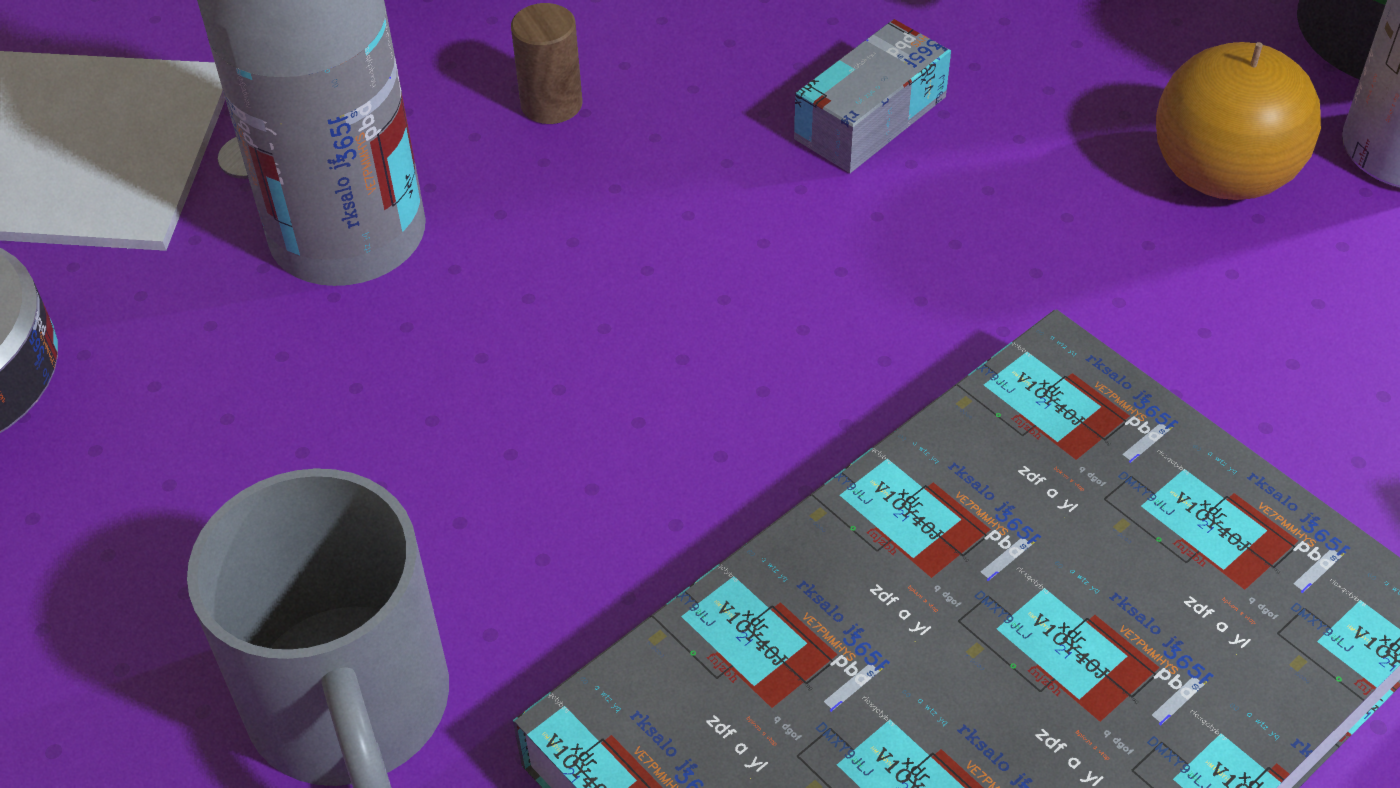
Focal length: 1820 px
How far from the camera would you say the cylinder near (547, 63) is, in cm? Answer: 74.1 centimeters.
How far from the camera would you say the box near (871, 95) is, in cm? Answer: 73.6 centimeters.
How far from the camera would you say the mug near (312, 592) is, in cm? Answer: 60.2 centimeters.
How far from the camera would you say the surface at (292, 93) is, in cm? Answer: 63.5 centimeters.
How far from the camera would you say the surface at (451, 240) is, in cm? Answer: 72.6 centimeters.
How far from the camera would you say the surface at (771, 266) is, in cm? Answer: 71.4 centimeters.
